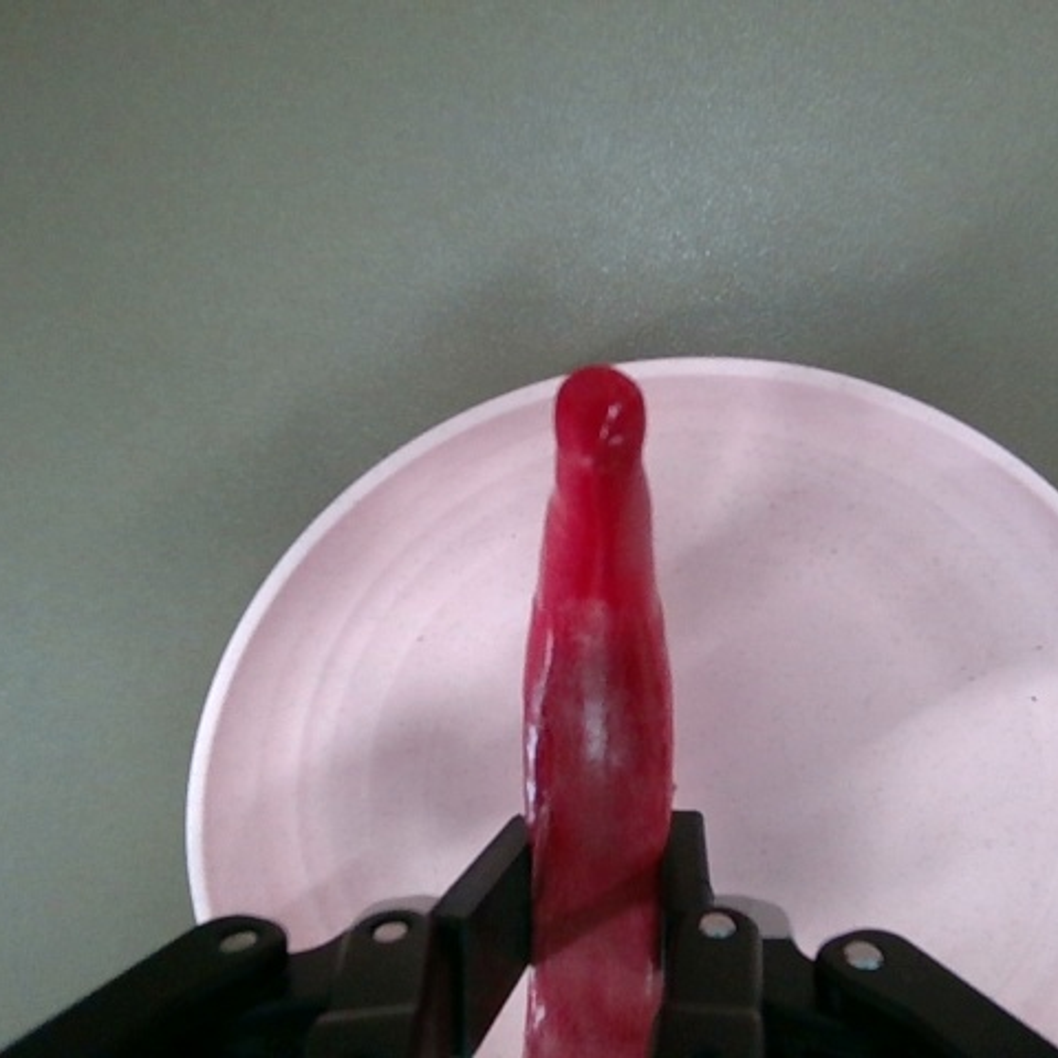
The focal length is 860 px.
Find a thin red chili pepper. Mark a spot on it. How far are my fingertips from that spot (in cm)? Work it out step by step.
Where the fingertips would meet: pixel (596, 861), depth ≈ 16.4 cm
Thin red chili pepper: pixel (596, 686), depth ≈ 13.0 cm
Ahead = object depth - fingertip depth = 13.0 - 16.4 = -3.4 cm
Right of the fingertips ≈ 0.2 cm
Down from the fingertips ≈ -4.0 cm
Distance = √(ahead² + right² + down²) = √((-3.4)² + 0.2² + (-4.0)²) = 5.3 cm
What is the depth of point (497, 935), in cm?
12.9
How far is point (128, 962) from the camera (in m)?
0.198
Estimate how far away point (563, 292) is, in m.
0.169
